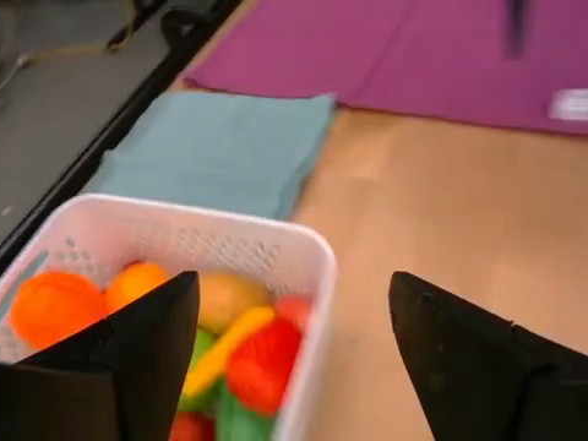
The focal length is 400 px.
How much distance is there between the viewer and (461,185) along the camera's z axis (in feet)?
1.02

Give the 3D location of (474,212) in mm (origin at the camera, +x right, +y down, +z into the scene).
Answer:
(129, -6, 295)

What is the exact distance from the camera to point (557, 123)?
0.33 m

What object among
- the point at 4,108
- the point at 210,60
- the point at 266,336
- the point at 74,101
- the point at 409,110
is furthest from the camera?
the point at 4,108

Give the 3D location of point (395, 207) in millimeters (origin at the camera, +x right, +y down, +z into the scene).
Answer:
(77, -10, 311)

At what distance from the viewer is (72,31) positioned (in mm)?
3017

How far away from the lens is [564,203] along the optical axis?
285mm

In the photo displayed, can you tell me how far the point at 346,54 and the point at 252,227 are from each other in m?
0.31

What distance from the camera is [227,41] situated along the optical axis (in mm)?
524

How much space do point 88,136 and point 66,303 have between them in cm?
212.8

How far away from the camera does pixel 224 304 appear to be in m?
0.24

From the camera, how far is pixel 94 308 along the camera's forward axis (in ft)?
0.78

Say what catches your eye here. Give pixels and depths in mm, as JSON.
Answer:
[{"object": "tub", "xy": [213, 249], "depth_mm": 245}]

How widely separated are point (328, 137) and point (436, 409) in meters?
0.31

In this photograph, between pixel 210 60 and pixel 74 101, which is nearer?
pixel 210 60

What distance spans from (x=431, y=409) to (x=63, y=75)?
3159 millimetres

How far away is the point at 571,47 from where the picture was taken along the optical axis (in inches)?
14.73

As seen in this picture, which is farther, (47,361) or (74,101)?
(74,101)
